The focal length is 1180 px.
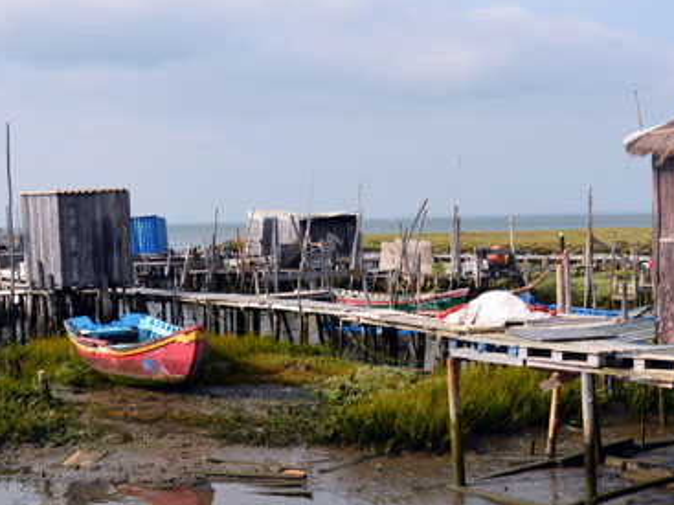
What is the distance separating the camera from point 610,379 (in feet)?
67.7

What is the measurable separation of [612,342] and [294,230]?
37593 mm

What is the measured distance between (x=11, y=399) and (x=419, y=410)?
759 centimetres

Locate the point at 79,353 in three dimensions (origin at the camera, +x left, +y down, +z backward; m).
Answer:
(5.50, 2.17, -25.27)

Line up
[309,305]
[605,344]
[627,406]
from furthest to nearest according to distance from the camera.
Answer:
1. [309,305]
2. [627,406]
3. [605,344]

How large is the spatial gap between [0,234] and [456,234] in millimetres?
45359

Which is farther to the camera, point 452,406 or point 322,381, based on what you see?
point 322,381

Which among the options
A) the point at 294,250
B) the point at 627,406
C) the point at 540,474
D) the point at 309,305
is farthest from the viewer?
the point at 294,250

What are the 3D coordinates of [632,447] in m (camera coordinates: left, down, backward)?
(-4.27, 2.81, -16.85)

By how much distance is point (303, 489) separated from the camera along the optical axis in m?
15.9

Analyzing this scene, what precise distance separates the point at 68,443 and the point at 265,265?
78.7 feet

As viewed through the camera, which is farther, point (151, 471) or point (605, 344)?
point (151, 471)

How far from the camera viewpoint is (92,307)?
33466 millimetres

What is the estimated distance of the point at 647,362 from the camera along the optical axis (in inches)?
508

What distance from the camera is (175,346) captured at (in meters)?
22.7

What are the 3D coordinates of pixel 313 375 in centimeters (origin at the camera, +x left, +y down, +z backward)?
(48, 250, -2387)

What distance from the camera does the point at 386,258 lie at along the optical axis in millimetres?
43224

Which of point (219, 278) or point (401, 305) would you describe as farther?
point (219, 278)

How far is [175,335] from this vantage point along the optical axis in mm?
22810

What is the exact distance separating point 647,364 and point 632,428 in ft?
23.1

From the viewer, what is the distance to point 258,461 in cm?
1745

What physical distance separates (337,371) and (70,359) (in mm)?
6237

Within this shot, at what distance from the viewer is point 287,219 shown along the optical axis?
171ft
